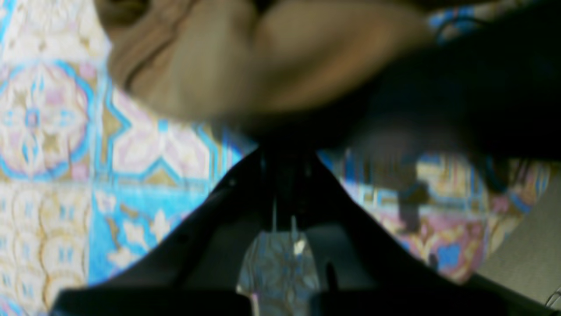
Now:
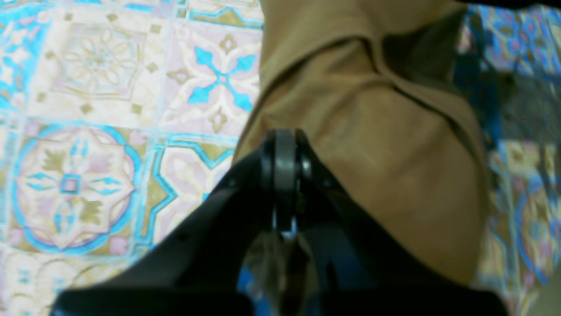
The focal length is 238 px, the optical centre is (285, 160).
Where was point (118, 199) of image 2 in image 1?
[75, 130]
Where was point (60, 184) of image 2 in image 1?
[24, 119]
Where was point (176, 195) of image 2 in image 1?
[131, 126]
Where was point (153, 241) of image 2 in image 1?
[113, 170]
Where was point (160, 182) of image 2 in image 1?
[114, 114]
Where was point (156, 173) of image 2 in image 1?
[109, 104]
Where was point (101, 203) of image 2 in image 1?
[59, 134]
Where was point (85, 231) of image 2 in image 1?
[48, 160]
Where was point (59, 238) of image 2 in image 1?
[28, 167]
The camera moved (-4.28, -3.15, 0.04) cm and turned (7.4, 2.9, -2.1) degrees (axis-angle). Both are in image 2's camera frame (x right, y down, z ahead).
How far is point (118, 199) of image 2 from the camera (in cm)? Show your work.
Match in image 1: (75, 130)
Lens distortion: small
With the camera's turn undone = (75, 130) rotated by (-7.4, -2.9, 2.1) degrees = (56, 152)
Parallax in x = 56 - 118 = -62 px
Pixels from centre = 56 - 285 = -229 px
Depth = (focal length * move right - pixels from centre * move ahead) / parallax = (238 * (-4.28) - (-229) * 0.04) / (-62) = (-1018.64 - (-9.16)) / (-62) = -1009.48 / (-62) = 16.3 cm
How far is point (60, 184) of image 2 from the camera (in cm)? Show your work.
Match in image 1: (24, 119)
Lens distortion: too large to triangulate
Depth by eye ~ 15.6 cm
